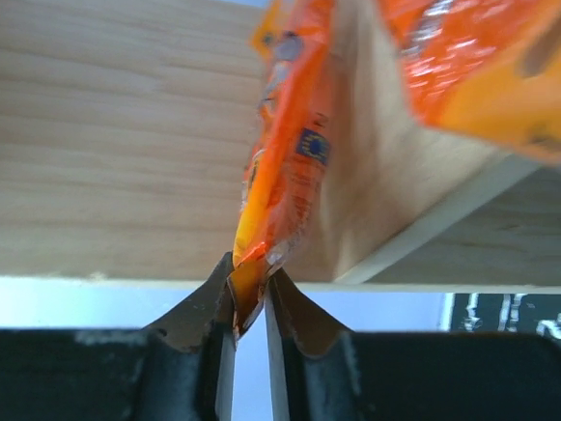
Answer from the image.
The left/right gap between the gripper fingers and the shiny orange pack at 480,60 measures 4.2 centimetres right.
